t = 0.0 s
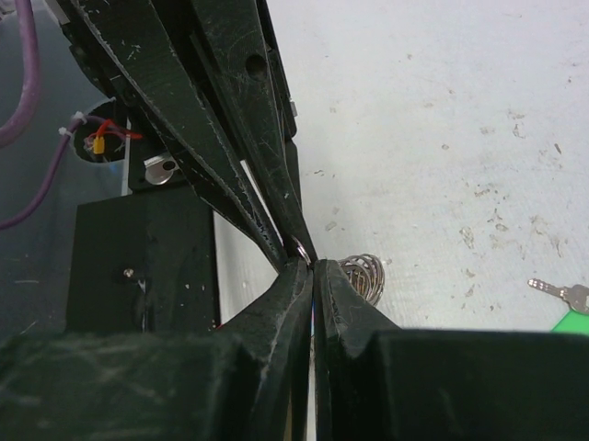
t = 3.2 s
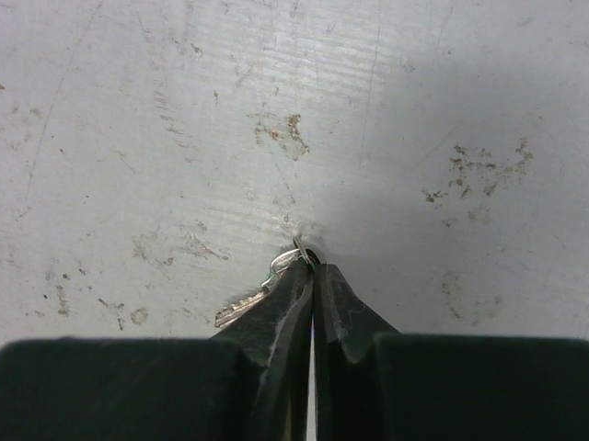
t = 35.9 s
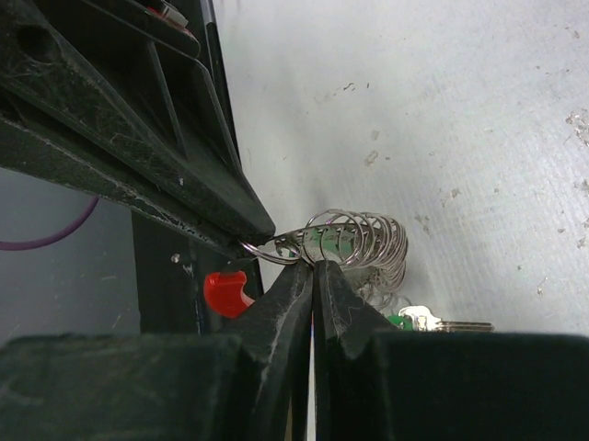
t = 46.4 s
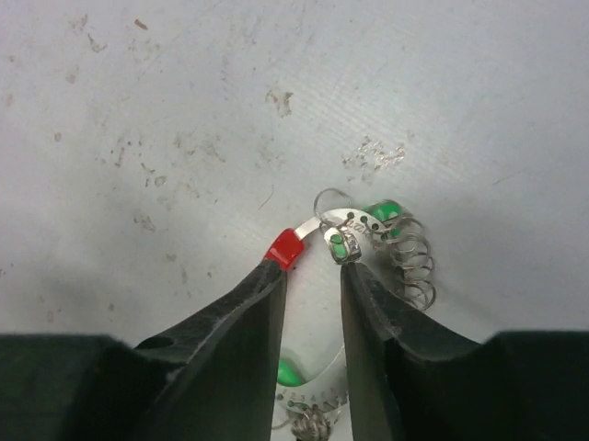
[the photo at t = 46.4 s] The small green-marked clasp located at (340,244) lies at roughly 25 cm from the camera.
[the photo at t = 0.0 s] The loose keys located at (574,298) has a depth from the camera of 31 cm.
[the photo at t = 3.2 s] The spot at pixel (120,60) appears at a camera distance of 15 cm.
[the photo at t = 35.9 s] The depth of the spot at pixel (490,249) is 22 cm.
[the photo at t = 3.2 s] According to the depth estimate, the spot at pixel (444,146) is 14 cm from the camera.
